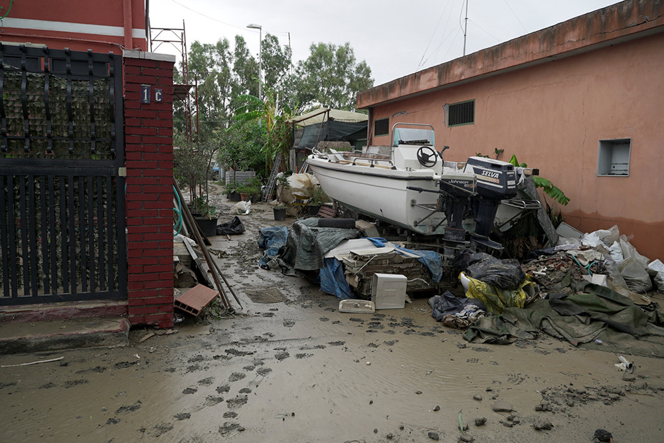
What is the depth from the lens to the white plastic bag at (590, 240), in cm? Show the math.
Edges: (581, 241), (602, 241)
Actual size parallel to the image plane: about 35.0 cm
Size in pixels = 602 - 581 = 21 px
Focal length: about 440 px
Distance = focal length * actual size / size in pixels = 440 * 35.0 / 21 = 733.3 cm
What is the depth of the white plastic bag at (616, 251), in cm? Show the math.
Edges: (613, 241), (619, 262)
Actual size parallel to the image plane: about 34.5 cm
Size in pixels = sqrt((619 - 613)^2 + (262 - 241)^2) = 22 px
Distance = focal length * actual size / size in pixels = 440 * 34.5 / 22 = 690.0 cm
